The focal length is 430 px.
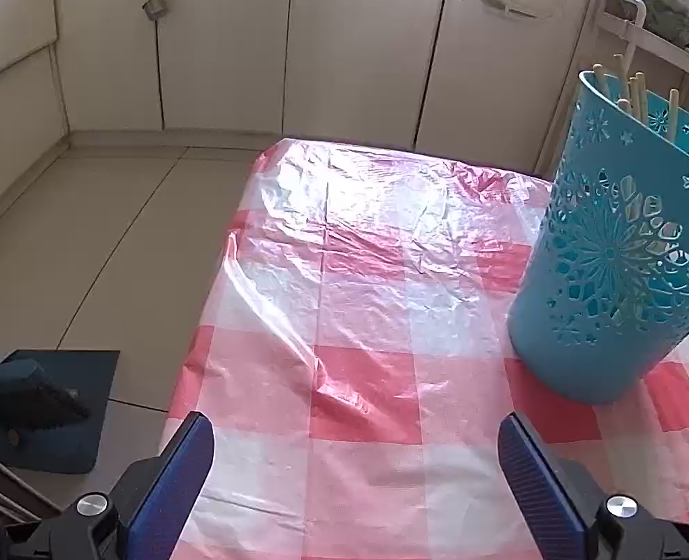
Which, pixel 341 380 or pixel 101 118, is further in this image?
pixel 101 118

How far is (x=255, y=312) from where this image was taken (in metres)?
0.240

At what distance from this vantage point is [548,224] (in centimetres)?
20.7

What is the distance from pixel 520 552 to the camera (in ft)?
0.512

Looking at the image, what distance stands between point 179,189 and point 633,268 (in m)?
1.116

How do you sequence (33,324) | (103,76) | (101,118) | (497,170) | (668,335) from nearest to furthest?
(668,335), (497,170), (33,324), (103,76), (101,118)

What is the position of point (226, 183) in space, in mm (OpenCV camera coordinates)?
(-321, -264, 1122)

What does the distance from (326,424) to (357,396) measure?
0.91 inches

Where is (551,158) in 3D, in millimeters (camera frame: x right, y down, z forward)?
(584, -352, 1089)

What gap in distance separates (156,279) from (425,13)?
88.5 centimetres

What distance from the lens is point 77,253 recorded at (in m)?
0.878

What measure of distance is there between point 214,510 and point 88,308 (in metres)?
0.774

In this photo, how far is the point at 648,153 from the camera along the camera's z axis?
0.420 ft

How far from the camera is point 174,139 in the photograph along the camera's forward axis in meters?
1.206

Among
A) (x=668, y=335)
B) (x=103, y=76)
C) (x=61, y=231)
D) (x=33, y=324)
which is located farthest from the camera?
(x=103, y=76)

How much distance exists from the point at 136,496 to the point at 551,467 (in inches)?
3.61

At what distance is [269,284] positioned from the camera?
10.20 inches

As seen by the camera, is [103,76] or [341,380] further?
[103,76]

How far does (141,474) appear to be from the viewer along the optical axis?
3.25 inches

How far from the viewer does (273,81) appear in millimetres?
1066

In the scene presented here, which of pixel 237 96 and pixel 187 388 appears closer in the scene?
pixel 187 388

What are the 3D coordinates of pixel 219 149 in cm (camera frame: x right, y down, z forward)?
(-38.3, -40.3, 124.1)

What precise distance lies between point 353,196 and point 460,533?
255 mm
